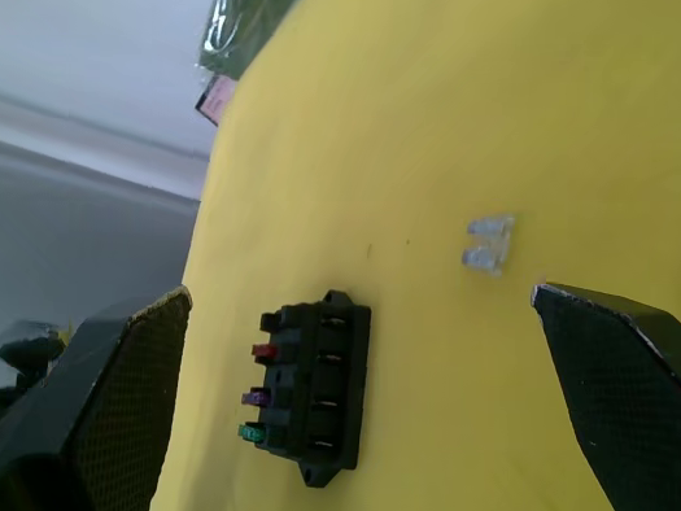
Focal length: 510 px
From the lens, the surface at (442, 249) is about 18.2 cm away.
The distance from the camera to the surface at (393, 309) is 20.2 cm.
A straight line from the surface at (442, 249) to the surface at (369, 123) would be 10.7 cm long.
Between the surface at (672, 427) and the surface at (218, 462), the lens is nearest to the surface at (672, 427).
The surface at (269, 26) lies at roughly 57.0 cm from the camera.
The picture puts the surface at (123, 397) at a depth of 6.7 cm.
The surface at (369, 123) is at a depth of 26.4 cm.
